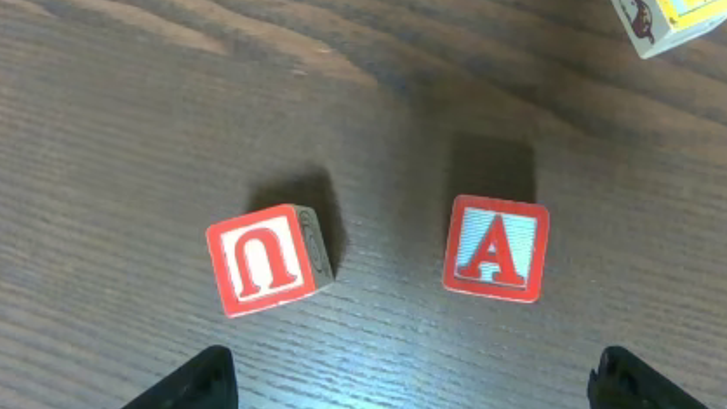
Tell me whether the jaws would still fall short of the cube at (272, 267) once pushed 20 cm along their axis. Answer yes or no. no
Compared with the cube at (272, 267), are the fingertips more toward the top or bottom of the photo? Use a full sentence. The fingertips are closer to the bottom edge than the cube at (272, 267).
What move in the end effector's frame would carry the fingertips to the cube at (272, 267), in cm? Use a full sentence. It's 4.3 cm left, 3.1 cm down and 7.8 cm forward in the gripper's frame.
